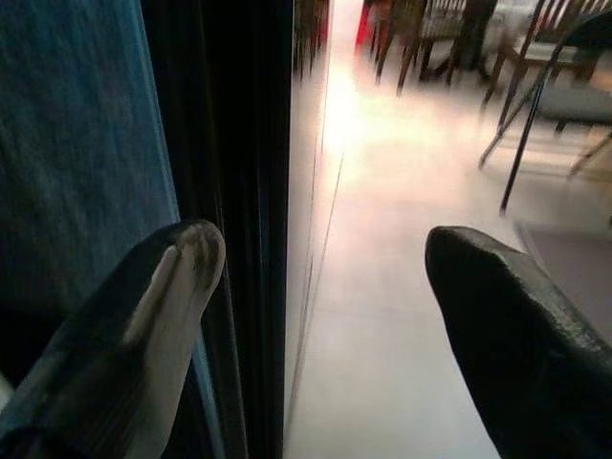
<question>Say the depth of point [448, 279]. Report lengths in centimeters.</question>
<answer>8.9</answer>
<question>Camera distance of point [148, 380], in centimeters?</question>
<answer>6.0</answer>
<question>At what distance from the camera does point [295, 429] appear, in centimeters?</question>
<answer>81.2</answer>
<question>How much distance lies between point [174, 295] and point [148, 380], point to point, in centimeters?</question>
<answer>1.5</answer>
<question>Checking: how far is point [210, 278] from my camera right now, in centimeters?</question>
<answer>9.6</answer>
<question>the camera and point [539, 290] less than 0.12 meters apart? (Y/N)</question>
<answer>Y</answer>
